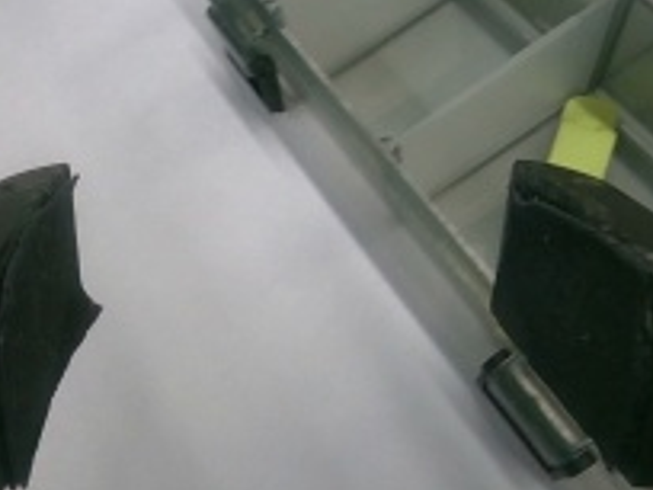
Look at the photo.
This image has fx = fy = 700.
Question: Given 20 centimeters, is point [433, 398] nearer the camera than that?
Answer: yes

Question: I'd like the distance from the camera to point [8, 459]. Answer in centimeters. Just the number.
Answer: 7.3

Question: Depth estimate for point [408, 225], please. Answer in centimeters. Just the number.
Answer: 17.8

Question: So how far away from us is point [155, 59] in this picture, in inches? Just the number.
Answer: 8.6

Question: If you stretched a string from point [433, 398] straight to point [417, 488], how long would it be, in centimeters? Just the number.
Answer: 2.1

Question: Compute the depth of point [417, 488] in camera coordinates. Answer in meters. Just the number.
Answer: 0.167

